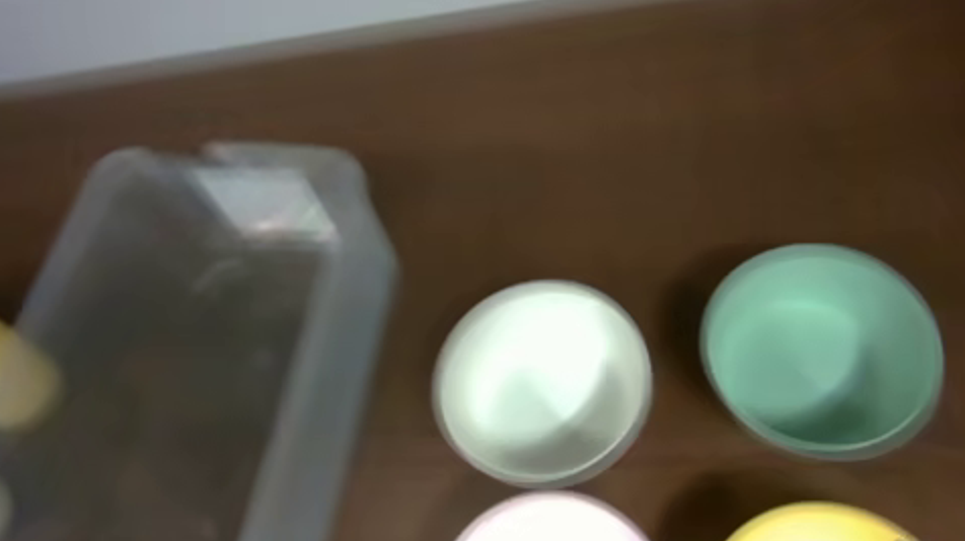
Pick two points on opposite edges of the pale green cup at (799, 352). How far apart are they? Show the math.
Actual size ~ 12.2 cm
Opposite edges: (702, 352), (941, 352)
Size in the image = 941 - 702 = 239 px
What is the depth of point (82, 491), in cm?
44.6
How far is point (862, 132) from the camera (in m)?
0.469
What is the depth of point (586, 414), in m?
0.407
